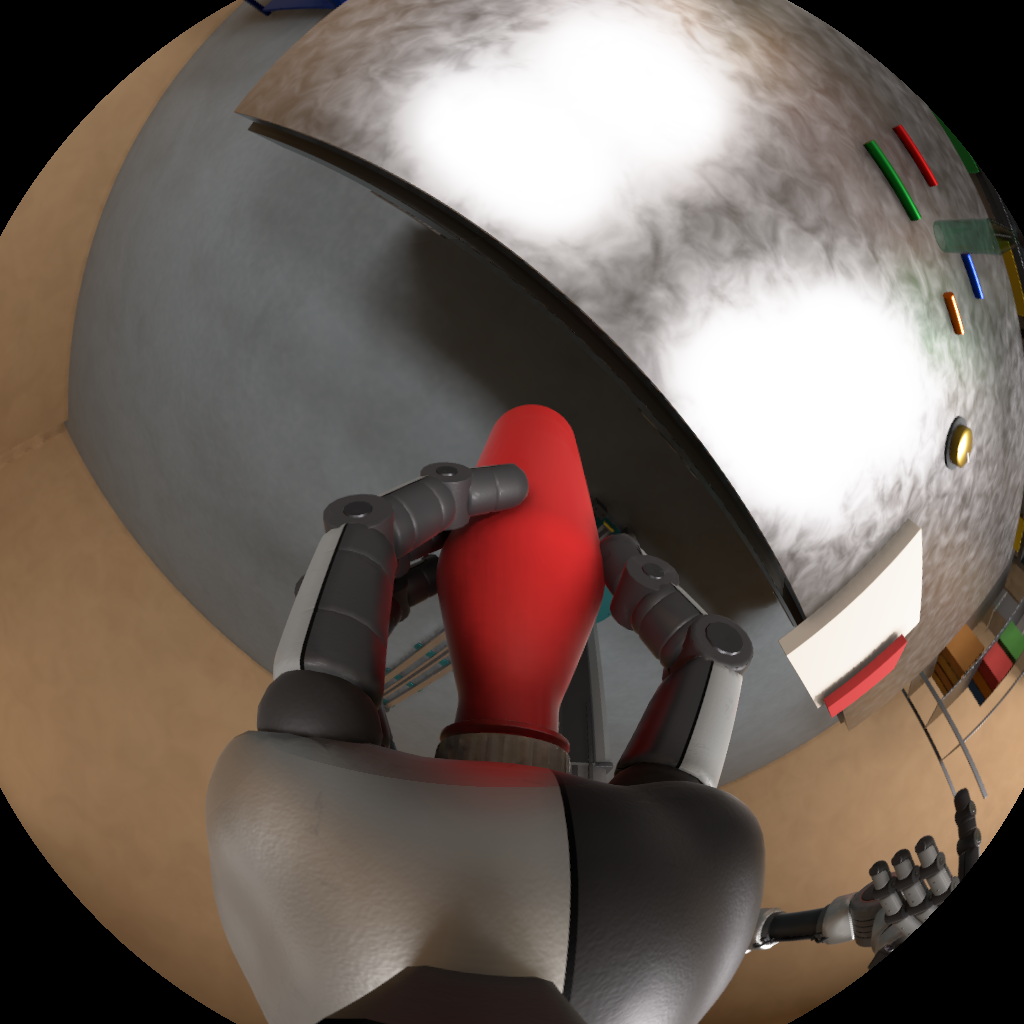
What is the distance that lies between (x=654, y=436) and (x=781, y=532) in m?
0.91

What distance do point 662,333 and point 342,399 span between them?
134.1 cm

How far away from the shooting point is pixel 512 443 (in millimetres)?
176

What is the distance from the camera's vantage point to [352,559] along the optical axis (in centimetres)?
6.1

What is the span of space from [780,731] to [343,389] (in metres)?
4.62

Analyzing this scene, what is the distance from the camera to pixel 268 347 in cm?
120.6

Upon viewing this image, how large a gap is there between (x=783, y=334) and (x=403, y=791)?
520 millimetres

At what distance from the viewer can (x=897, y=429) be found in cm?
32.1

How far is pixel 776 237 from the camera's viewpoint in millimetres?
250

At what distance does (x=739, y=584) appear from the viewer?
5.100 ft

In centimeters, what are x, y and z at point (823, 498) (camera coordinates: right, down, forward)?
(49.2, -2.1, 40.0)

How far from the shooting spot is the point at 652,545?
58.78 inches

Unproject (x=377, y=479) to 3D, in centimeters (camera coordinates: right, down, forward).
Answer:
(-59.4, -14.4, 146.8)

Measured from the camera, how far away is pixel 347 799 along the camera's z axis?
2.3 centimetres

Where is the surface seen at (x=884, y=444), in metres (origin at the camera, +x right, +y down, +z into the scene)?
(0.623, -0.113, 0.339)

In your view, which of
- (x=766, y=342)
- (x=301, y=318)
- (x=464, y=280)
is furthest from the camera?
(x=301, y=318)

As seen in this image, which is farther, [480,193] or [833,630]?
[833,630]

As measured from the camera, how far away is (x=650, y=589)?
0.330 ft

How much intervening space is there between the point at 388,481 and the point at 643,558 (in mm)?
1482

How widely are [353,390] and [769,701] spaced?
360.5 centimetres

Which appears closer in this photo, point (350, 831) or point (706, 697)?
point (350, 831)

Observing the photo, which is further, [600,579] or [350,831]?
[600,579]

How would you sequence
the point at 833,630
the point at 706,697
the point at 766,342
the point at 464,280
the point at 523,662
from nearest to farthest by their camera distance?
1. the point at 706,697
2. the point at 523,662
3. the point at 766,342
4. the point at 833,630
5. the point at 464,280
